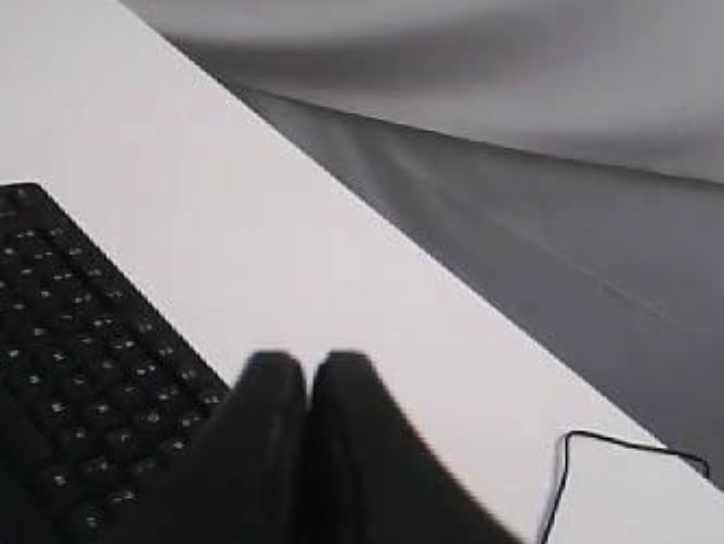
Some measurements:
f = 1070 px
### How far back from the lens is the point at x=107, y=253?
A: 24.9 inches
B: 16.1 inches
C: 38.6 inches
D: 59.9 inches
A

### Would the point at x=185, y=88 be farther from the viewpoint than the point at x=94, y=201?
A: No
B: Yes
B

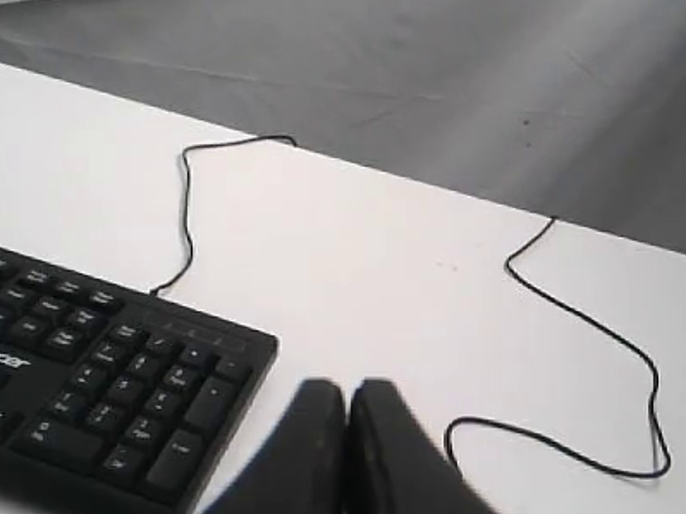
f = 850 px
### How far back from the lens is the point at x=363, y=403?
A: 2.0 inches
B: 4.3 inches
B

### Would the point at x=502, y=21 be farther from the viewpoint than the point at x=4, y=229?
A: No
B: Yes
B

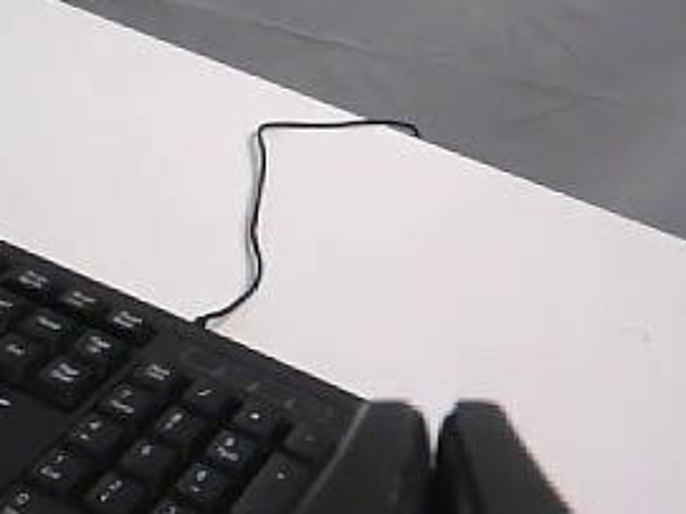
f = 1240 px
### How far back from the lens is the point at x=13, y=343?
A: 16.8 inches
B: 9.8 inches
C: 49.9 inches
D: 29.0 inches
A

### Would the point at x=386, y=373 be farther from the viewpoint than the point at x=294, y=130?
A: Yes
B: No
B

